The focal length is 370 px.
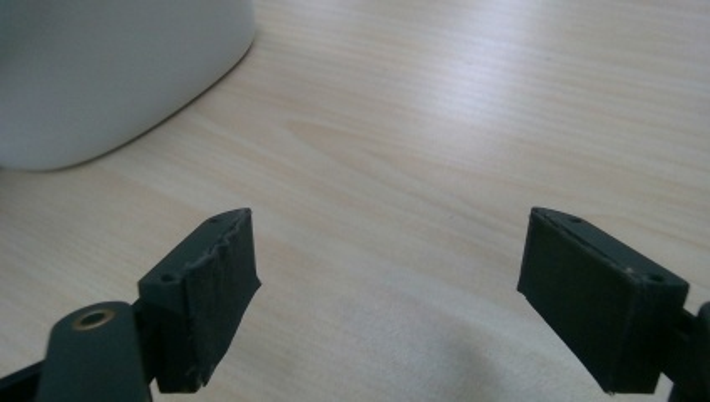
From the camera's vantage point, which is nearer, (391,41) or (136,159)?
(136,159)

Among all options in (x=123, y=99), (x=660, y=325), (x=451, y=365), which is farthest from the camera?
(x=123, y=99)

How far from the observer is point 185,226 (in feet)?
0.522

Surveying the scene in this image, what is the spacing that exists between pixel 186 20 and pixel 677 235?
243 mm

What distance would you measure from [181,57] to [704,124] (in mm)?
271

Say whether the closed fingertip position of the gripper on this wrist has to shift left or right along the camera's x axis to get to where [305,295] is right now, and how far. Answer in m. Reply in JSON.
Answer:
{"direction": "left", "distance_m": 0.027}

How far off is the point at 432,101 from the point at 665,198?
11.7 cm

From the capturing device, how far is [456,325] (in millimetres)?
131

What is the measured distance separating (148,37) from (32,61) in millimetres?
45

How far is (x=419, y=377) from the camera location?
12.2 cm

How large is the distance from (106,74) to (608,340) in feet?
0.660

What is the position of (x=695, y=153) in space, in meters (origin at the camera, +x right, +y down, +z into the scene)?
(0.166, -0.023, 0.176)

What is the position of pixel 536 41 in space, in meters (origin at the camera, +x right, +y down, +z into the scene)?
(0.118, -0.104, 0.235)

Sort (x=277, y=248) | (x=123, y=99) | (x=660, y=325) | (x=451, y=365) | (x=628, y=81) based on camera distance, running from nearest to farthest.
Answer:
(x=660, y=325), (x=451, y=365), (x=277, y=248), (x=123, y=99), (x=628, y=81)

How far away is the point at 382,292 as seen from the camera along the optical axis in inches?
5.49

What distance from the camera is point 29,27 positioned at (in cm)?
13.3

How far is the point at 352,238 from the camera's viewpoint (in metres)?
0.153

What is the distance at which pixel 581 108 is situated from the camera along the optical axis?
7.73 inches

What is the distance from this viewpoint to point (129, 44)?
162mm

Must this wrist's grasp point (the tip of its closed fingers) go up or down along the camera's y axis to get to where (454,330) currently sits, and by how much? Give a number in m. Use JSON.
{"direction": "down", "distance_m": 0.040}

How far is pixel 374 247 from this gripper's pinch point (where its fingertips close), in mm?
40

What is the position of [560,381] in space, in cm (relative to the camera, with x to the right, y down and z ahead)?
(6.8, 6.0, 12.0)

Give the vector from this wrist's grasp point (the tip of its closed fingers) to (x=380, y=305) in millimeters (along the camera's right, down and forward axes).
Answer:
(1, 33, 24)

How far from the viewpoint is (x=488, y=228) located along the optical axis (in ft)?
0.506

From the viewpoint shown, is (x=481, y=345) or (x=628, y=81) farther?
(x=628, y=81)

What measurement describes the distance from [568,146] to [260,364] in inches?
6.73
